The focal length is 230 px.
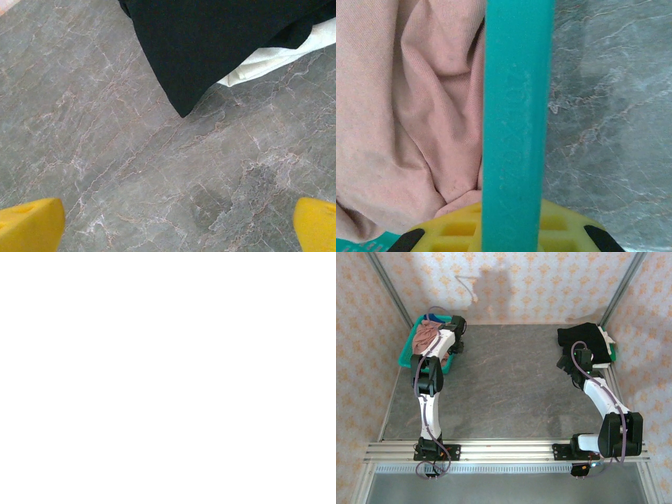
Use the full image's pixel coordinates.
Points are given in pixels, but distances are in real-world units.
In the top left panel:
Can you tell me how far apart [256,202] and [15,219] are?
173mm

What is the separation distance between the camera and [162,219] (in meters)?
0.215

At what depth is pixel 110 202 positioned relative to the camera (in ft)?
0.781

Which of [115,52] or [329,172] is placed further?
[115,52]

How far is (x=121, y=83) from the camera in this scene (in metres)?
0.266

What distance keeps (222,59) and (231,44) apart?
1.2 centimetres

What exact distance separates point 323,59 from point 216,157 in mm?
130

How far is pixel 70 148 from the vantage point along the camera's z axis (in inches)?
10.68

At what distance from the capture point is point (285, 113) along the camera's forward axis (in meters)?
0.198

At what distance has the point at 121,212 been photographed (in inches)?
9.12

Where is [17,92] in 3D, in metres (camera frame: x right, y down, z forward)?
(-0.209, -0.047, 0.325)

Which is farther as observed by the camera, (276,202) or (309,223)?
(276,202)

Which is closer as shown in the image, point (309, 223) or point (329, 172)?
point (309, 223)

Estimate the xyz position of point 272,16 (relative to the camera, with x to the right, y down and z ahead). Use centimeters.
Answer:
(7.0, -7.4, 15.0)

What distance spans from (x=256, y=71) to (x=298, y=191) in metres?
0.107

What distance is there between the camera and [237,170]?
202 mm

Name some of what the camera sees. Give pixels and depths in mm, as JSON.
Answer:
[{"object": "black t-shirt", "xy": [235, 29], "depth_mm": 161}, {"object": "white cloth", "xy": [310, 43], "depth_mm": 175}]

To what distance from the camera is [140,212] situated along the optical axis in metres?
0.224
